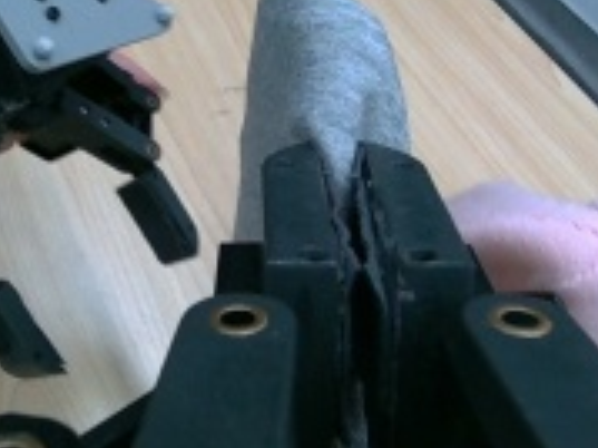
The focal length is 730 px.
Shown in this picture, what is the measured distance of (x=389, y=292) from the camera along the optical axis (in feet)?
0.264

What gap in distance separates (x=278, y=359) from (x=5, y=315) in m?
0.196

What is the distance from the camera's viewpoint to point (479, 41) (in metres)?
0.607

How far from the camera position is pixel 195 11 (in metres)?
0.549

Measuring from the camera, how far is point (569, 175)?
528 mm

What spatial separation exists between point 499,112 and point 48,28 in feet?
1.361

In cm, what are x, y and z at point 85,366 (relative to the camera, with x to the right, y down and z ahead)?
(-10.6, 7.0, 36.5)

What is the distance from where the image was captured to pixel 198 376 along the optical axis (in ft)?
0.204

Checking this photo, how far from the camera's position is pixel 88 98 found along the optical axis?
10.86 inches

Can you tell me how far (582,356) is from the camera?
0.065 m

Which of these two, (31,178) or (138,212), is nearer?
(138,212)

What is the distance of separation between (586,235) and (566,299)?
20mm

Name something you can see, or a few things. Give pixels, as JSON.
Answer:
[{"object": "grey cloth", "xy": [322, 91]}]

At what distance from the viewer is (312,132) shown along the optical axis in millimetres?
115

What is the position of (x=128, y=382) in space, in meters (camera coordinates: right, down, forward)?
(-0.084, 0.078, 0.364)

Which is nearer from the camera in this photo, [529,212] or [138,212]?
[529,212]

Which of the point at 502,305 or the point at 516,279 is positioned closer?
the point at 502,305

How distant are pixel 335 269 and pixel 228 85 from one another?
0.447 meters
